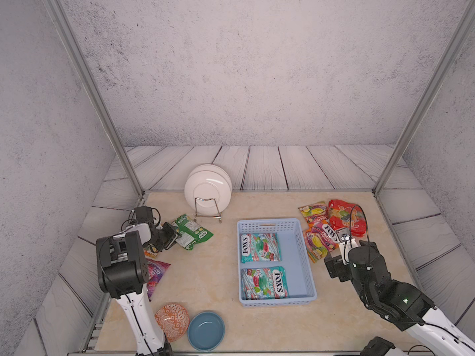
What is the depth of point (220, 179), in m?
1.023
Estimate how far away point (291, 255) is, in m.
0.999
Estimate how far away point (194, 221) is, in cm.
110.0
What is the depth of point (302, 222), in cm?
111.7
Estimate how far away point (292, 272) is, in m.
0.949
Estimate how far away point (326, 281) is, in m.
0.934
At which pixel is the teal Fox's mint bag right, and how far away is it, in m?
(260, 246), 1.002 m
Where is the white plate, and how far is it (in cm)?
(207, 188), 103.2 cm
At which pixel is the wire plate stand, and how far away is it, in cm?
(220, 218), 110.3 cm
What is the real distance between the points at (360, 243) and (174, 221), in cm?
73.7
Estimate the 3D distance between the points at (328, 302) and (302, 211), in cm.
41.0
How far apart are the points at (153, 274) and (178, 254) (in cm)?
13.1
